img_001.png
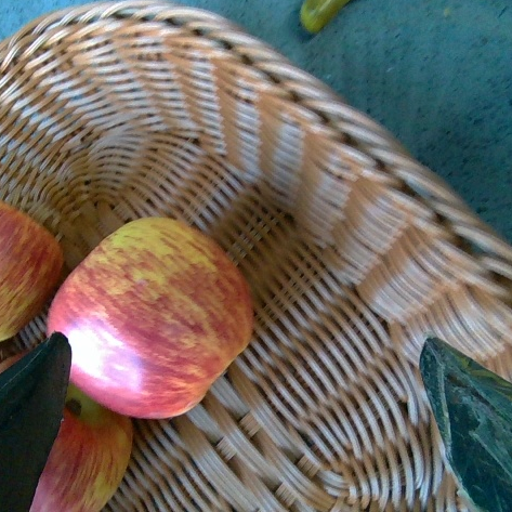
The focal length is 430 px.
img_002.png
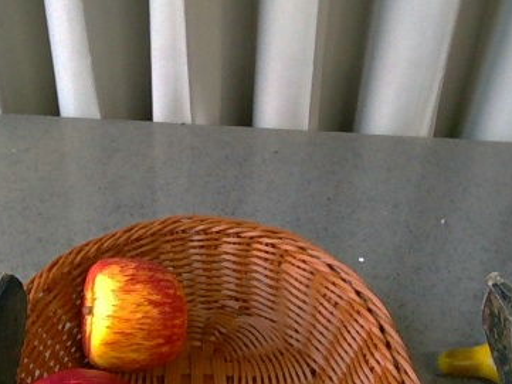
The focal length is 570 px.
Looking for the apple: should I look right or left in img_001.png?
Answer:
Left.
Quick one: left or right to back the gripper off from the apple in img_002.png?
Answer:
Right.
